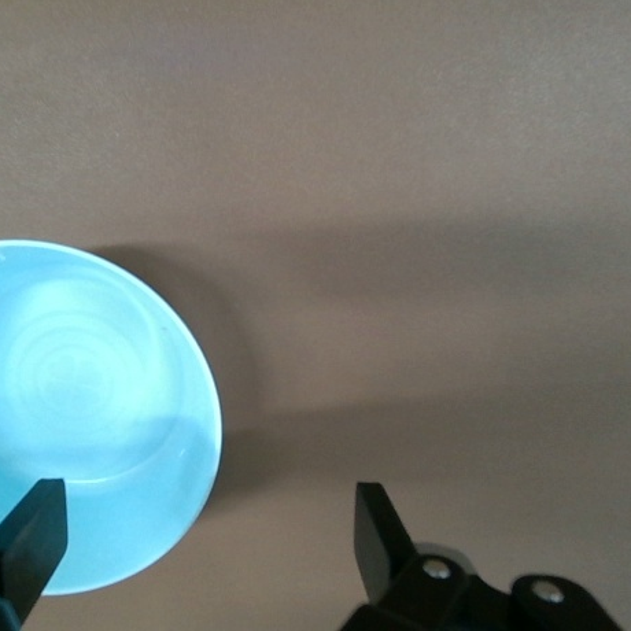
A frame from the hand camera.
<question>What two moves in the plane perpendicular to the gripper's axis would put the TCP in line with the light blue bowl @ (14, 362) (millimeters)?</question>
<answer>Shift 79 mm to the left and 33 mm up.</answer>
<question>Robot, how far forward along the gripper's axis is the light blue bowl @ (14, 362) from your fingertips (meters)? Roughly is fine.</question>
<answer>About 0.04 m, forward only.</answer>
